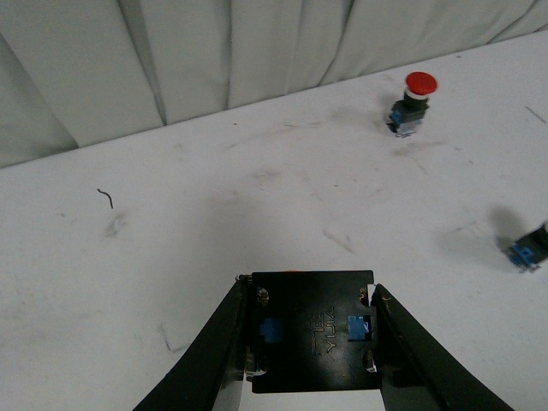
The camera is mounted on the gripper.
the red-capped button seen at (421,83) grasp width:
3.6cm
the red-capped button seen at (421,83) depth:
40.5cm
